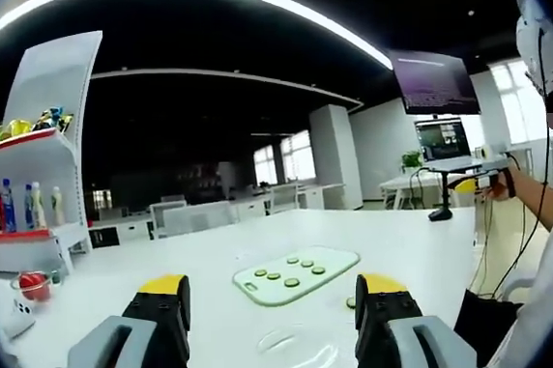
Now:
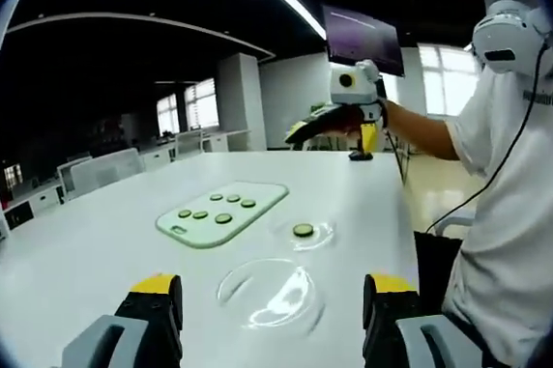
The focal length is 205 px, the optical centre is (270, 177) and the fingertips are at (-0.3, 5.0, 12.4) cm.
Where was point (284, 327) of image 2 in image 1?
out of view
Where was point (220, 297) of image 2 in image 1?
[261, 346]
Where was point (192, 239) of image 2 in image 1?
[260, 296]
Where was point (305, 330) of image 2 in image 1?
out of view
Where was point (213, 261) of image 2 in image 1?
[269, 317]
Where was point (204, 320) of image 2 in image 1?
[242, 361]
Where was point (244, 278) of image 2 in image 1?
[287, 336]
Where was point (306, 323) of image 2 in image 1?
out of view
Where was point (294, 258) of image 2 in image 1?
[336, 328]
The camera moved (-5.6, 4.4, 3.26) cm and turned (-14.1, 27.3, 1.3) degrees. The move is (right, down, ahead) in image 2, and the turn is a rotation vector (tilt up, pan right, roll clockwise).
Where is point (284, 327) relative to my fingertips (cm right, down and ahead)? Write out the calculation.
Match in image 1: out of view, so can't triangulate
Depth ≈ 15.0 cm
Right of the camera ≈ 1.3 cm
Down from the camera ≈ 13.8 cm
From the fingertips = (right, down, depth) − fingertips = (1.3, 13.8, 15.0) − (-0.3, 5.0, 12.4) = (1.6, 8.8, 2.6) cm
If I closed now, would that point be between the fingertips? no
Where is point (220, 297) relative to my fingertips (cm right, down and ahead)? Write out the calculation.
Match in image 1: (261, 346)
Lens distortion: too large to triangulate
Depth ≈ 19.2 cm
Right of the camera ≈ -5.5 cm
Down from the camera ≈ 13.3 cm
From the fingertips = (right, down, depth) − fingertips = (-5.5, 13.3, 19.2) − (-0.3, 5.0, 12.4) = (-5.2, 8.3, 6.8) cm
If I closed now, would that point be between the fingertips? no
